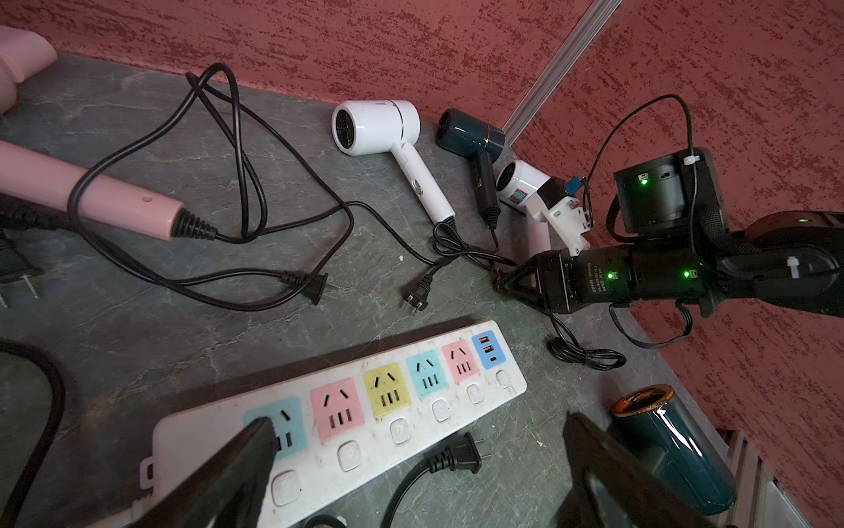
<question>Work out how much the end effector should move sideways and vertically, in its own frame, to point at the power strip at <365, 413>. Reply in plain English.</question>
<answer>To center the power strip at <365, 413> on the tool axis, the gripper moves 41 mm left and 109 mm down.</answer>
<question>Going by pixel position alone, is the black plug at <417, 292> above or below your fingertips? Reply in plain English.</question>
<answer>The black plug at <417, 292> appears above the fingertips in the picture.</answer>
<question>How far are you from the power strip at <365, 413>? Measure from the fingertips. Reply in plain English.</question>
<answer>The power strip at <365, 413> is located 148 mm from the end effector's fingertips.</answer>
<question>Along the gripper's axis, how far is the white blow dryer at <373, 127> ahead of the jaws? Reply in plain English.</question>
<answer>Ignoring sideways offset, the white blow dryer at <373, 127> is ahead of the fingertips along the gripper's pointing direction by 369 mm.</answer>
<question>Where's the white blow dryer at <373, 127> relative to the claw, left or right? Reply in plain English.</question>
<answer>With respect to the fingers, the white blow dryer at <373, 127> is located on the left.</answer>
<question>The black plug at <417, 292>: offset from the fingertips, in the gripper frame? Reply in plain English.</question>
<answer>The TCP reaches the black plug at <417, 292> after a tool-frame translation of 1 mm left, 90 mm down and 220 mm forward.</answer>
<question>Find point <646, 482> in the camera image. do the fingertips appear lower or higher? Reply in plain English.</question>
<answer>In the camera image, the fingertips appear higher than point <646, 482>.</answer>
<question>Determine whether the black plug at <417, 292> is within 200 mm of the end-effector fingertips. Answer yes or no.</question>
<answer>no</answer>
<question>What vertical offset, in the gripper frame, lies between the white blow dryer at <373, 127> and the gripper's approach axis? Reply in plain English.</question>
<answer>The TCP, moving up or down in the tool frame to center on the white blow dryer at <373, 127>, needs to go 59 mm up.</answer>
